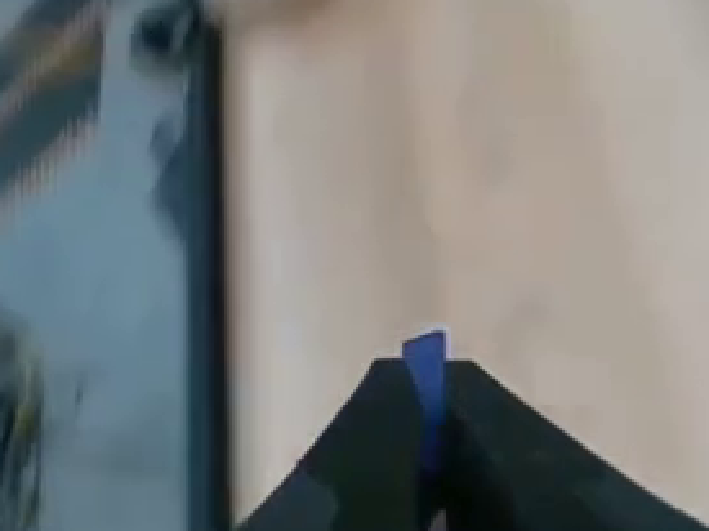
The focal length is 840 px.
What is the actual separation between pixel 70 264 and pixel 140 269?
1.389 ft

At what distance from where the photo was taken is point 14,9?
3.763 meters

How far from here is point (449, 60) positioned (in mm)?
430

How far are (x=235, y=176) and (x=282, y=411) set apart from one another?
17.1 cm

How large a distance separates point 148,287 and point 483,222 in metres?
1.990

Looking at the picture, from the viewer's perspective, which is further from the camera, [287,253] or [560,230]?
[287,253]

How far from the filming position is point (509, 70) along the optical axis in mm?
399

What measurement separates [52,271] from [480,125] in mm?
2534

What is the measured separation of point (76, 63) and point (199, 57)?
270.4 centimetres

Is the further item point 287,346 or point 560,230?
point 287,346

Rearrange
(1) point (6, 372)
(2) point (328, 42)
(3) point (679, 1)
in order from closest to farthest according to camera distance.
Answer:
1. (3) point (679, 1)
2. (2) point (328, 42)
3. (1) point (6, 372)

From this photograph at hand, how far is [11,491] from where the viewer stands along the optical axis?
8.108 ft

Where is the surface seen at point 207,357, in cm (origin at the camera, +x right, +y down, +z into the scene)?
(-8.5, 5.3, 48.7)

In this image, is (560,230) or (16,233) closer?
(560,230)

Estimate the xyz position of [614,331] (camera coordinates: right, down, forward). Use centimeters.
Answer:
(10.0, 2.5, 32.2)

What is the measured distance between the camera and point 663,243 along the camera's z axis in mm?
318

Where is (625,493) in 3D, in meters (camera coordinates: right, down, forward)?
(0.023, 0.019, 0.070)

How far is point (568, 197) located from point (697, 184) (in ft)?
0.183

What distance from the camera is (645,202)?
32.8 centimetres

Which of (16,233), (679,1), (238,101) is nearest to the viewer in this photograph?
(679,1)

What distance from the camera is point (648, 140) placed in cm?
33.4

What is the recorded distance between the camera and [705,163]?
0.314 meters

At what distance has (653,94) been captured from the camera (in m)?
0.338
